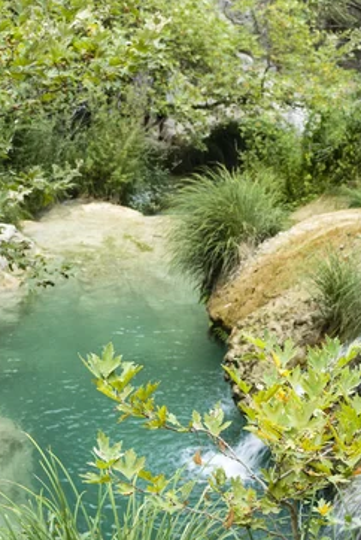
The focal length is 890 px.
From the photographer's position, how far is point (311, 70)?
42.3 ft

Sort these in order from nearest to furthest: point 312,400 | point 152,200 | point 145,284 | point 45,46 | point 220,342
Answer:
point 312,400 → point 45,46 → point 220,342 → point 145,284 → point 152,200

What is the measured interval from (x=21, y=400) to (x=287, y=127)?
5705mm

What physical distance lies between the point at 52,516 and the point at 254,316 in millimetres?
3763

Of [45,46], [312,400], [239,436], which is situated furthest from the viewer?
[239,436]

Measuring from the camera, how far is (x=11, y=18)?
342cm

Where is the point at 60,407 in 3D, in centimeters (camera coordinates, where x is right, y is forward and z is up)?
(-82, 614, -95)

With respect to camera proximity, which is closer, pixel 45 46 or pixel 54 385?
pixel 45 46

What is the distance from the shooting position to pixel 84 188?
11.7 metres

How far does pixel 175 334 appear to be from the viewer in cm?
765

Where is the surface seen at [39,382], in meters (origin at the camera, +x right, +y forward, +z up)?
(-1.04, 6.61, -0.83)

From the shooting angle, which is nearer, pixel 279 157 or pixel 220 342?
pixel 220 342

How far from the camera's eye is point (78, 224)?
10.4 m

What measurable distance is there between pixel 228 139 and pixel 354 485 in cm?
1030

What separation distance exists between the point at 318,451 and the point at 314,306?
3.98m

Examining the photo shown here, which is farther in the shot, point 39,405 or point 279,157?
point 279,157

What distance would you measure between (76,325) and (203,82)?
3750 millimetres

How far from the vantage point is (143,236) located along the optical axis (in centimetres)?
1008

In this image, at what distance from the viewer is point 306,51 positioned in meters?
13.5

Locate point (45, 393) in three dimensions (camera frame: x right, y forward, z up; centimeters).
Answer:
(-97, 641, -88)

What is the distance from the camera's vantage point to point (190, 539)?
8.12ft

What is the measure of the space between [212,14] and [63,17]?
24.9ft

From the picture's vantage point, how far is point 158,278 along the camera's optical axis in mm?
9110
